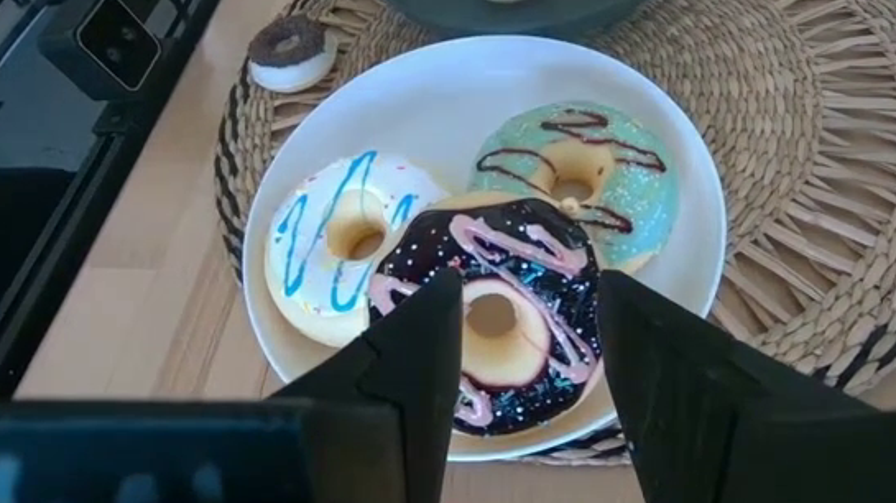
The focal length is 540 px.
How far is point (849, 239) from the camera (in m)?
0.21
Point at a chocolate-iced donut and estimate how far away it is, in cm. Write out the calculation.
Location: (512, 242)
Edge pixels: (426, 211), (577, 402)
Span in pixels = sqrt((577 - 426)^2 + (402 - 211)^2) = 243 px
True span ≈ 7.4 cm
Distance from the camera = focal length * true span / span in pixels = 540 * 7.4 / 243 = 16.4 cm
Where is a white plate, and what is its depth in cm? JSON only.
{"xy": [424, 106], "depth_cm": 26.9}
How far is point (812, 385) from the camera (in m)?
0.06
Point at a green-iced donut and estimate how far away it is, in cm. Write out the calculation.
Location: (577, 142)
Edge pixels: (502, 127), (673, 221)
Span in pixels = sqrt((673 - 502)^2 + (221 - 127)^2) = 195 px
True span ≈ 7.7 cm
Distance from the camera = focal length * true span / span in pixels = 540 * 7.7 / 195 = 21.3 cm
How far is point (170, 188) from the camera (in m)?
0.28
